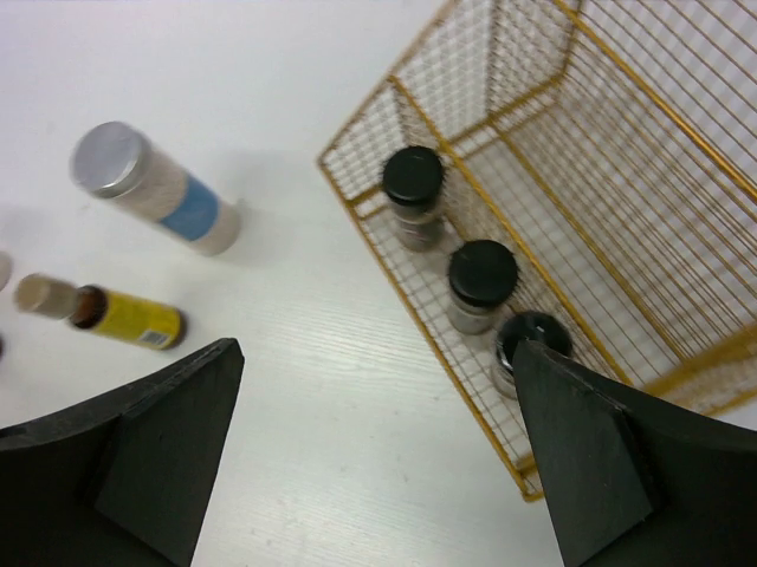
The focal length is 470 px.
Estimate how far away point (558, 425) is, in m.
0.110
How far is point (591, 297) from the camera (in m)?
0.381
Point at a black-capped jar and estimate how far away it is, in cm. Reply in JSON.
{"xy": [414, 171], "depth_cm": 28.7}
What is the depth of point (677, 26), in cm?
43.1
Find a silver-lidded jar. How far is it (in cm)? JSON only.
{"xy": [120, 165], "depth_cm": 33.0}
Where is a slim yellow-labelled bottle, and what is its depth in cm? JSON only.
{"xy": [133, 319], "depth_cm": 38.4}
